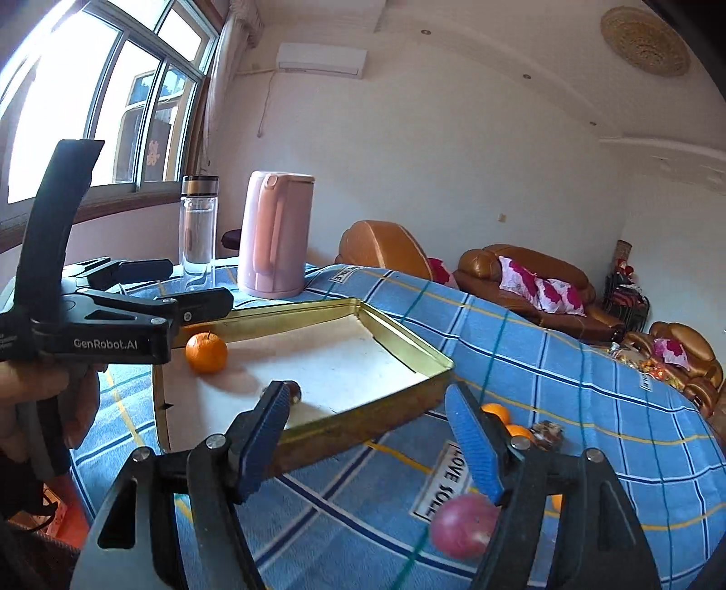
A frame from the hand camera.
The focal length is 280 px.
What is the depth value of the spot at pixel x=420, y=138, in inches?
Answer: 87 inches
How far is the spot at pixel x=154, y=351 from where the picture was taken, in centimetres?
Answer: 9 centimetres
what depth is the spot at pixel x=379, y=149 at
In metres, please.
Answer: 2.21 metres
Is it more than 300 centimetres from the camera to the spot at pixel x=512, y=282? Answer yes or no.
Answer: No
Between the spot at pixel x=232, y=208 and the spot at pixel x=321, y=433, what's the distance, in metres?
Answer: 2.62 metres
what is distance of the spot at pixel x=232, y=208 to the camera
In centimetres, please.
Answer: 225 centimetres
